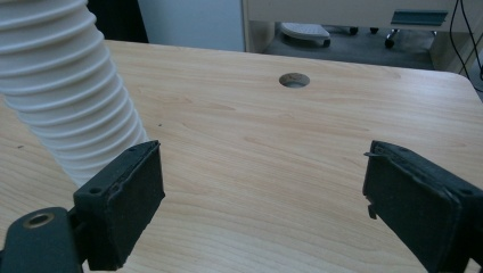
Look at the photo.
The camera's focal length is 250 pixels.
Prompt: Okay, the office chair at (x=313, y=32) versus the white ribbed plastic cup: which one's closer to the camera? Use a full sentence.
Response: Measured from the camera, the closer of the office chair at (x=313, y=32) and the white ribbed plastic cup is the white ribbed plastic cup.

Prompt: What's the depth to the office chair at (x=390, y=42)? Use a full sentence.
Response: The office chair at (x=390, y=42) sits 68 inches from the camera.

